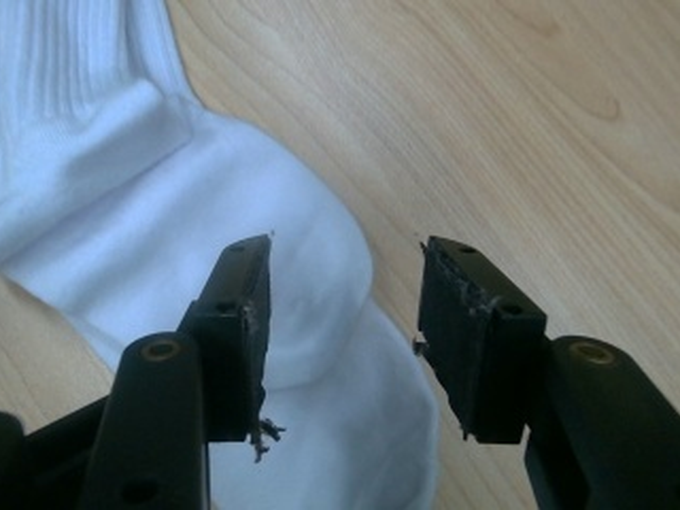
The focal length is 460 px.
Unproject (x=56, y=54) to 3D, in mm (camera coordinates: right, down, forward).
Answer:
(-100, -71, 154)

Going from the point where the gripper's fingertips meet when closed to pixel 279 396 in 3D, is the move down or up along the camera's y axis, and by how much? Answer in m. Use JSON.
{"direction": "down", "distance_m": 0.041}

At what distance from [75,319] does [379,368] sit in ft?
0.342

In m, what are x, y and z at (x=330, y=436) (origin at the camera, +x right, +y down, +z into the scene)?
(-0.004, 0.062, 0.157)

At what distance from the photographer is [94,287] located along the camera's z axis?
146mm

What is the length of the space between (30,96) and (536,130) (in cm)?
18.7

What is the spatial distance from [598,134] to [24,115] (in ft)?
0.699

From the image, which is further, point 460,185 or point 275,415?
point 460,185

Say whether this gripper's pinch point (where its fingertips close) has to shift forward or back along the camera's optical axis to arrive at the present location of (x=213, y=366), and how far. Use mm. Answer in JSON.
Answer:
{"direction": "back", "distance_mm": 39}

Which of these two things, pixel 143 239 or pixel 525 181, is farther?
pixel 525 181

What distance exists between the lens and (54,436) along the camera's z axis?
0.197 feet

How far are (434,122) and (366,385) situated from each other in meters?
0.101

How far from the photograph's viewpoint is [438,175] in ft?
0.580

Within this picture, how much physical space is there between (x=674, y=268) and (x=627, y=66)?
0.271 feet

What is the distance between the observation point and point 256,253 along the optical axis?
0.094 metres

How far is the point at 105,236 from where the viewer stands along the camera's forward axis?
0.147m

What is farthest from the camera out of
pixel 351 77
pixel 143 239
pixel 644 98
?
pixel 644 98

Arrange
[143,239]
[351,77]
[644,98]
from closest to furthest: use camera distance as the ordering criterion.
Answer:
[143,239]
[351,77]
[644,98]

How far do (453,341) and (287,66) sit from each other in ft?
0.417

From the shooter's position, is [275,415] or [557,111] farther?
[557,111]

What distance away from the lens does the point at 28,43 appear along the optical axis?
0.154m

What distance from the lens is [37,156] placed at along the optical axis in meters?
0.139

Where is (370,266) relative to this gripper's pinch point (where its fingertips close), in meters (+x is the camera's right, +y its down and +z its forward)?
(0.011, -0.002, 0.054)

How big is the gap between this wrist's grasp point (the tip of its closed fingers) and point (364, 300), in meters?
0.054

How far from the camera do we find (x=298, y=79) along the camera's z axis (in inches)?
6.75

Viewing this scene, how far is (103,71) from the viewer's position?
6.16 inches

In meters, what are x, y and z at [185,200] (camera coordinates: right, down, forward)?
(-0.053, -0.019, 0.155)
